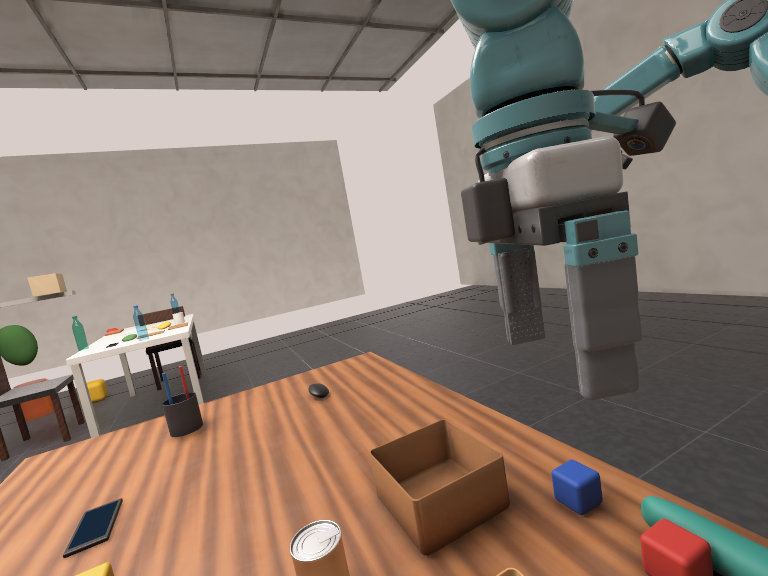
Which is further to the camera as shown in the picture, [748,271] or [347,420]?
[748,271]

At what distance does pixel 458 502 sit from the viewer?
526 millimetres

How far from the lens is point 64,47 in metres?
3.812

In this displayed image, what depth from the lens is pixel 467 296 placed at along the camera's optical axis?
6483 mm

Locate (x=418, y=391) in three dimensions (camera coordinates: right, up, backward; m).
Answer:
(0.097, -0.291, -1.056)

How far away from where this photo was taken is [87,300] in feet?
22.631

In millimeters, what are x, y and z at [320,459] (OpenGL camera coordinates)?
(-135, -364, -797)

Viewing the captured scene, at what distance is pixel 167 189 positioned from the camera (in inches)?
290.62

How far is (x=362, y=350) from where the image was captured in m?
4.297

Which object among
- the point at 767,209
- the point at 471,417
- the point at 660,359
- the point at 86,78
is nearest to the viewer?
the point at 471,417

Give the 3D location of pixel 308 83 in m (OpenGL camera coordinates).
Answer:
(-1.119, 3.030, -5.575)

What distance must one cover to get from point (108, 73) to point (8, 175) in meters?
3.850

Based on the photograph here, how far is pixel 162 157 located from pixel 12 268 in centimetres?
313.8

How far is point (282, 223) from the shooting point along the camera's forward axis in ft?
27.386

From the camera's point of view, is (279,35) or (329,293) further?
(329,293)

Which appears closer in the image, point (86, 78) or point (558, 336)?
point (558, 336)

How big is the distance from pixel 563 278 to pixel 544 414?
397.4cm

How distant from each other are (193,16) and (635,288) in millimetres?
4838

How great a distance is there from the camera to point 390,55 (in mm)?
5174

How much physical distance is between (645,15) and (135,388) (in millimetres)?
7057

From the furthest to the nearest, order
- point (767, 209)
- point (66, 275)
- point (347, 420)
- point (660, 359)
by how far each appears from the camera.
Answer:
point (66, 275), point (767, 209), point (660, 359), point (347, 420)

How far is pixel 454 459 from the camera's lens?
2.288 ft

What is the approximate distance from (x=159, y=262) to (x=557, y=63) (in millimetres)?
8465
